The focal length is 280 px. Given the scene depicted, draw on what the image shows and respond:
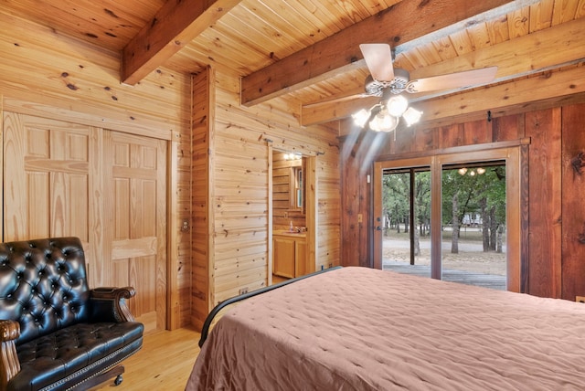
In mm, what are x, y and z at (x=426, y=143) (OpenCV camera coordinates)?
(1963, -757, 4047)

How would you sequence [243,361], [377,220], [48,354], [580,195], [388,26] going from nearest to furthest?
[243,361]
[48,354]
[388,26]
[580,195]
[377,220]

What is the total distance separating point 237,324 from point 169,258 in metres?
1.83

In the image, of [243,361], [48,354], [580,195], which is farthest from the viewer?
[580,195]

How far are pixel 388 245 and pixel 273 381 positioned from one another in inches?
150

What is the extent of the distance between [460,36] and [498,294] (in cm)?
209

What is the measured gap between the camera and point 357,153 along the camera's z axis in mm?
4676

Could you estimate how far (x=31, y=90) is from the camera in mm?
2160

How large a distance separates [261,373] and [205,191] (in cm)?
209

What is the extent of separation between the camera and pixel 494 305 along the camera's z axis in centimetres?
163

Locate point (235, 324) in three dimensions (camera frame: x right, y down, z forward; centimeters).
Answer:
(-30, 67, 144)

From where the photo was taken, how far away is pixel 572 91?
9.03 ft

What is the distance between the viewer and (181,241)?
10.0 feet

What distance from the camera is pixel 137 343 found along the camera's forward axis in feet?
6.45

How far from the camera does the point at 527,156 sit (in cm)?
336

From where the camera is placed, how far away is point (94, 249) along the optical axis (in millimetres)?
2469

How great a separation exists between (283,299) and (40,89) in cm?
250

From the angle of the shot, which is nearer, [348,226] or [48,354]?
[48,354]

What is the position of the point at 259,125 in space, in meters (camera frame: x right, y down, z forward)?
(-0.42, -0.88, 3.49)

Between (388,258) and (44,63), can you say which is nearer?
(44,63)

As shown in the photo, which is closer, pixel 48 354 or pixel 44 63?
pixel 48 354

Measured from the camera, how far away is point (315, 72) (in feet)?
8.14

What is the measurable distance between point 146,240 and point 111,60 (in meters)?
1.75
